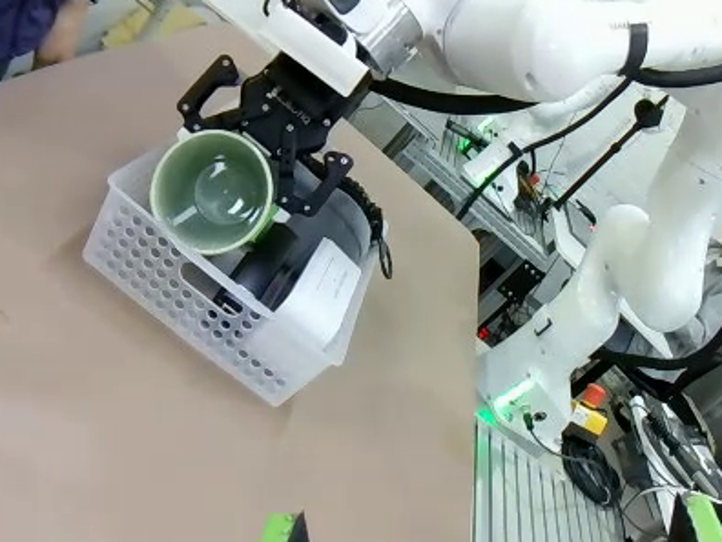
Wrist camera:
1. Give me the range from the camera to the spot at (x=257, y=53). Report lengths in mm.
1065 millimetres.
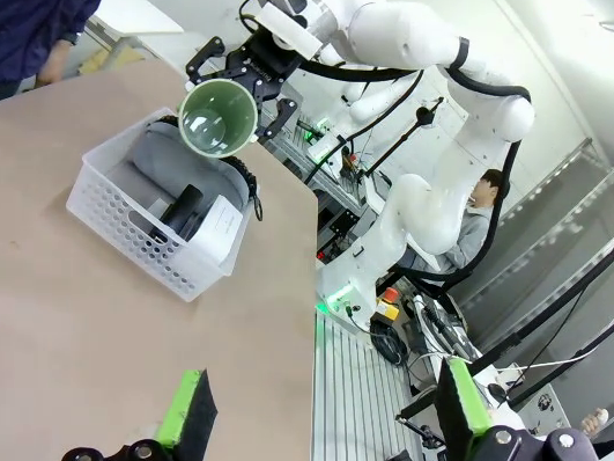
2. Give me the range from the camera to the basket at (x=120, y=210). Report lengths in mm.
433 millimetres.
